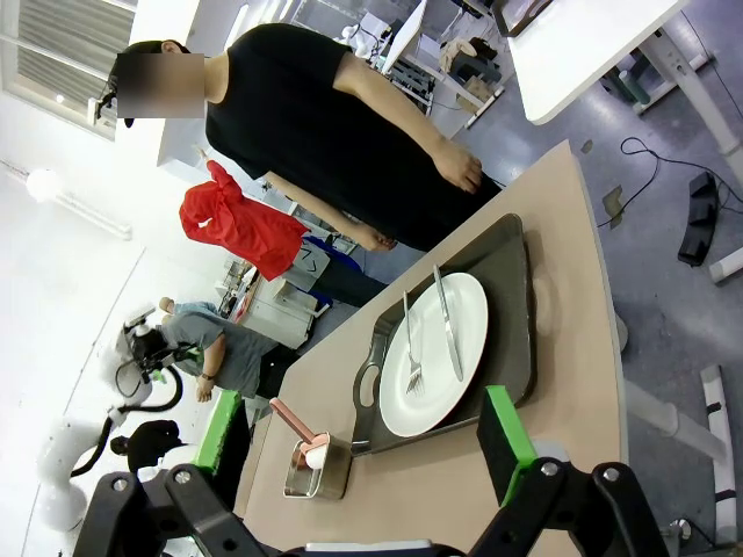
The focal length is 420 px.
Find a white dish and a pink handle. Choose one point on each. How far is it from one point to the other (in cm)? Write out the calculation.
White dish: pixel (411, 412), depth ≈ 58.5 cm
Pink handle: pixel (276, 405), depth ≈ 75.5 cm
Difference in the image plane ≈ 23.9 cm
Depth difference = 75.5 - 58.5 = 17.0 cm
Distance = √(difference in the image plane² + depth difference²) = √(23.9² + 17.0²) = 29.3 cm
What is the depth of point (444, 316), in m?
0.605
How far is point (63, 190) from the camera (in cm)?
428.6
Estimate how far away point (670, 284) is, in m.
1.145
